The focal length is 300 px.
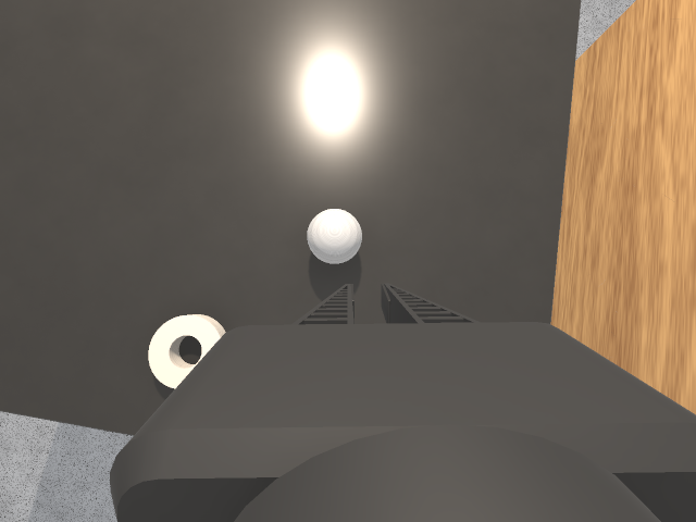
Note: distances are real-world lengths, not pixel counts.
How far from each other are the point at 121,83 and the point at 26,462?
1.233 m

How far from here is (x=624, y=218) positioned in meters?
0.553

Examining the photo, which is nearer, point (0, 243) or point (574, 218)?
point (0, 243)

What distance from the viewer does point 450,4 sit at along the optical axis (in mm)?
386

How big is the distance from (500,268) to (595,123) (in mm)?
594

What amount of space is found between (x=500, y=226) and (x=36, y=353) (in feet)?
1.706

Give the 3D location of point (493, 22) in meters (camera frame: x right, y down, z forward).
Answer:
(0.187, -0.308, 0.385)

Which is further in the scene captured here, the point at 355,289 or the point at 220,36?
the point at 220,36

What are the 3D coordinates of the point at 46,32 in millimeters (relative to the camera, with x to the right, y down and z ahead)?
(-360, -273, 356)

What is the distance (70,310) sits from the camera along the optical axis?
12.42 inches

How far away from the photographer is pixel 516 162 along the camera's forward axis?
36.0 cm

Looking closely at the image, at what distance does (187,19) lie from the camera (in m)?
0.367

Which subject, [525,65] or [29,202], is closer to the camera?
[29,202]

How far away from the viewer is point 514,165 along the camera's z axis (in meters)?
0.360

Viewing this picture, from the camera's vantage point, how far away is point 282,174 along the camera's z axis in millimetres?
346

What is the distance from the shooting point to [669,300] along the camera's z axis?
452mm

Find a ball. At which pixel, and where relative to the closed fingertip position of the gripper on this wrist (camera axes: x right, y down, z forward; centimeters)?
(334, 236), offset (-2.3, -4.2, 11.6)

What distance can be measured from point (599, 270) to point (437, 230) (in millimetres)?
460
